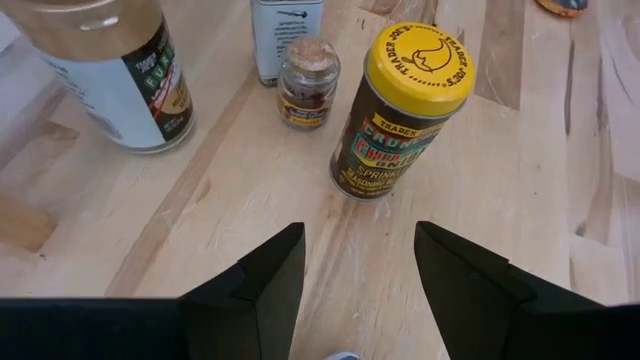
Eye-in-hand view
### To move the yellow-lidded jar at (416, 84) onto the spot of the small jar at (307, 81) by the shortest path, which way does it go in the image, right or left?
left

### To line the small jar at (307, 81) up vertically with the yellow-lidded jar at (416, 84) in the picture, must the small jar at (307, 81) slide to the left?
no

